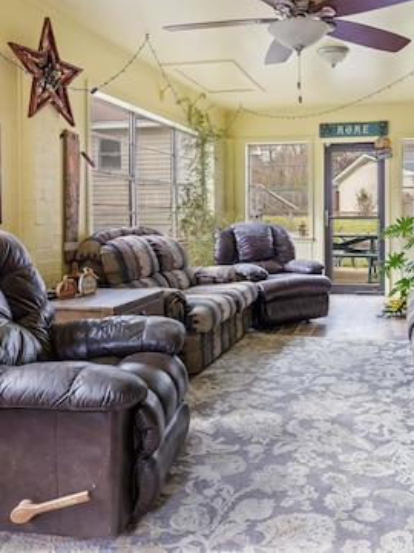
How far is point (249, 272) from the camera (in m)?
5.041
